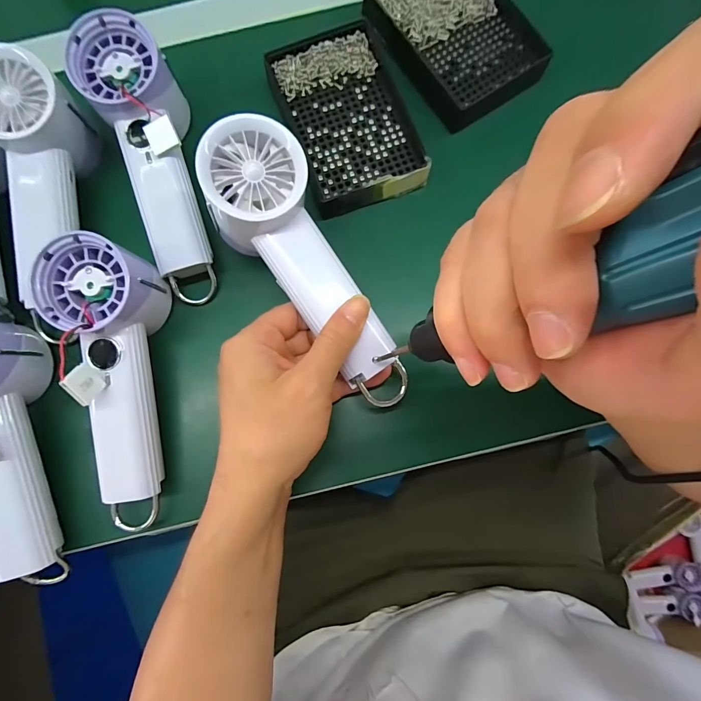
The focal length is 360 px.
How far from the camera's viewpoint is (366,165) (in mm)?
293

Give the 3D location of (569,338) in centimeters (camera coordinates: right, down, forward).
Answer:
(5.5, -0.2, 9.5)

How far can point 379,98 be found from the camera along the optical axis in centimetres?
30.5

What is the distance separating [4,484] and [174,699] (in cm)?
17.4

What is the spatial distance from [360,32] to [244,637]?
45.3 cm

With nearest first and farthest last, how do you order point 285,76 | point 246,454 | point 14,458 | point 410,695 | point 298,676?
1. point 246,454
2. point 14,458
3. point 410,695
4. point 285,76
5. point 298,676

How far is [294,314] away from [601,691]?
0.309 m

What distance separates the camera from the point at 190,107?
310 millimetres

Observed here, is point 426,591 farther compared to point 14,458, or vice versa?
point 426,591

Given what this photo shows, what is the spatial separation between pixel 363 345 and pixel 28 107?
28.2 centimetres

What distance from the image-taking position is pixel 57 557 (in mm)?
232

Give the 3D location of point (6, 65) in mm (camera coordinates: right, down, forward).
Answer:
(-233, -190, 246)

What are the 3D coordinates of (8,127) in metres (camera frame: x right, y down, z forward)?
(-0.232, -0.150, 0.244)

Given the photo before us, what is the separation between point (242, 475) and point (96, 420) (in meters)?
0.122

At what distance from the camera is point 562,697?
0.229 meters

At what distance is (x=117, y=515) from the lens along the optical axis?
239 millimetres

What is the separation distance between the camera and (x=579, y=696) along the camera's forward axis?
22.6 cm

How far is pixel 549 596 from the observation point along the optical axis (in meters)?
0.333

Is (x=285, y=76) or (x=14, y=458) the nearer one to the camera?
(x=14, y=458)

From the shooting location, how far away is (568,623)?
0.314 meters

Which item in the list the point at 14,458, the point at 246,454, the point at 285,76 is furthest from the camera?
the point at 285,76

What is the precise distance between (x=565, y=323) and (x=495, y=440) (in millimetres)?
200

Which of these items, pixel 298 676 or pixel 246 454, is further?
pixel 298 676
